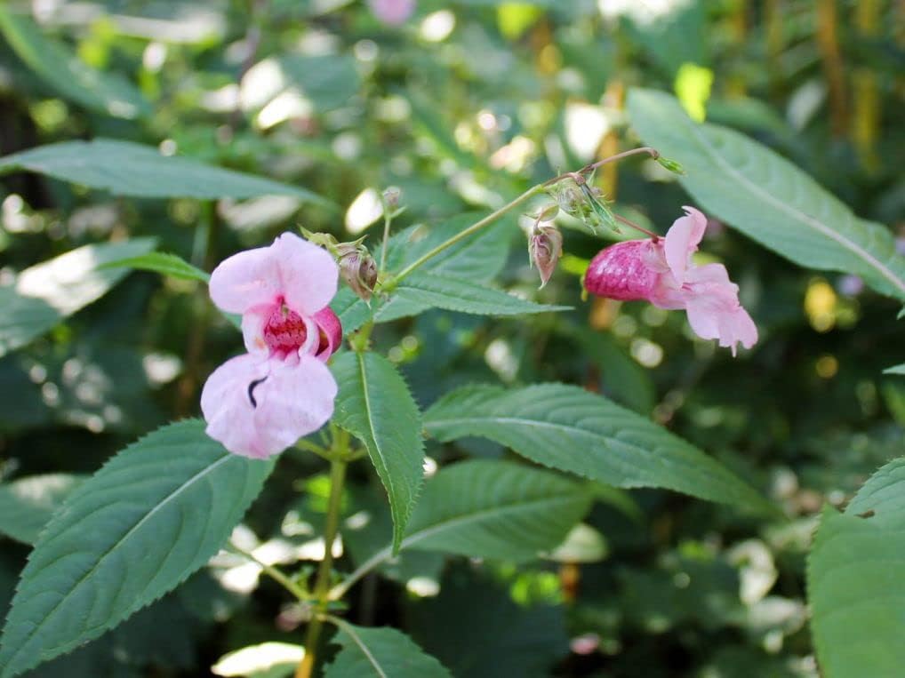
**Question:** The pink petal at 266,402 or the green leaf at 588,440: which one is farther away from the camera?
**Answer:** green leaf

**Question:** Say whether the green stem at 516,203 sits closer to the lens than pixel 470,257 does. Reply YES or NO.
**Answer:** YES

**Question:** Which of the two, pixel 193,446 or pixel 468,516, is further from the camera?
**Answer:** pixel 468,516

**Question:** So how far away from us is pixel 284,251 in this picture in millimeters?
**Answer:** 283

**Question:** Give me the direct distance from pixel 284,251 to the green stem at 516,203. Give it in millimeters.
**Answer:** 56

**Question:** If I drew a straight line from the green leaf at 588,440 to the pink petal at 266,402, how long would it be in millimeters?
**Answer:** 96

